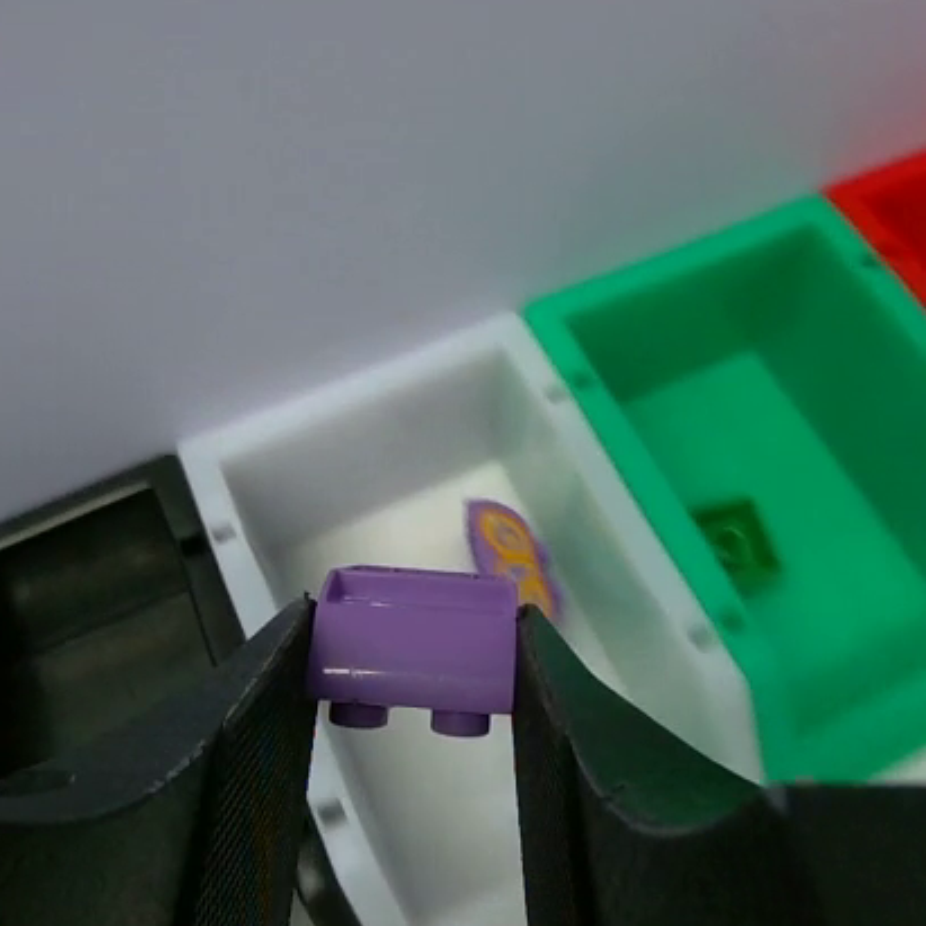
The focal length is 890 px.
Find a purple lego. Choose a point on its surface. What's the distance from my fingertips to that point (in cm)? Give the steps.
Where the fingertips would meet: pixel (414, 619), depth ≈ 14.9 cm
Purple lego: pixel (404, 638), depth ≈ 13.2 cm
Forward = object depth - fingertip depth = 13.2 - 14.9 = -1.7 cm
Right of the fingertips ≈ -0.1 cm
Down from the fingertips ≈ 0.1 cm
Distance = sqrt(forward^2 + right^2 + down^2) = sqrt((-1.7)^2 + (-0.1)^2 + 0.1^2) = 1.7 cm
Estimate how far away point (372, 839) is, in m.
0.237
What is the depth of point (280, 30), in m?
0.182
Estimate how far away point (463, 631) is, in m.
0.132
